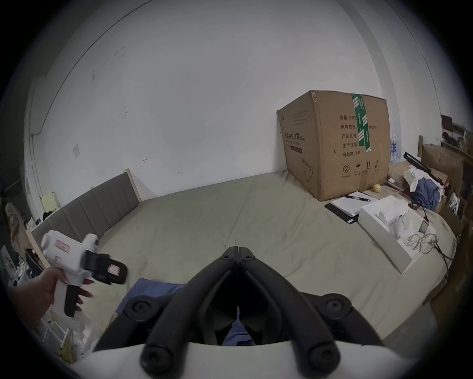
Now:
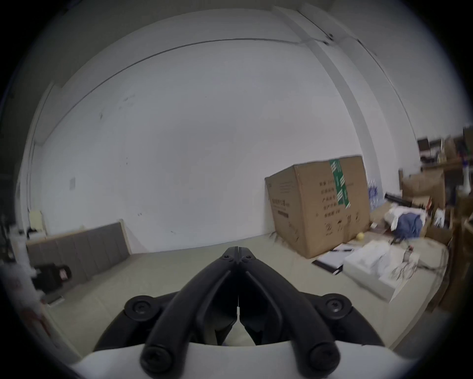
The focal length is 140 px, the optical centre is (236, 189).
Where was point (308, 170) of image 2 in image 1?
[326, 99]
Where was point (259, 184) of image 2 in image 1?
[270, 119]
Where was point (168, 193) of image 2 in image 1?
[171, 133]
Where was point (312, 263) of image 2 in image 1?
[325, 206]
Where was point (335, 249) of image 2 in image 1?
[350, 195]
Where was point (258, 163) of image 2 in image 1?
[269, 94]
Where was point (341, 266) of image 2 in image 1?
[357, 216]
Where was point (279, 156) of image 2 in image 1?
[293, 89]
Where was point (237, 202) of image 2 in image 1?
[246, 136]
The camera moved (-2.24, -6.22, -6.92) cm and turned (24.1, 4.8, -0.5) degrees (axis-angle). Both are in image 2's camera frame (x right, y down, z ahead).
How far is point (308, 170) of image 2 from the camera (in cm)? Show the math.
Same point in image 1: (326, 99)
Lens distortion: too large to triangulate
Depth ≈ 62.4 cm
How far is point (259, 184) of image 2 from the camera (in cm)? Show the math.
Same point in image 1: (270, 119)
Lens distortion: too large to triangulate
Depth ≈ 122.8 cm
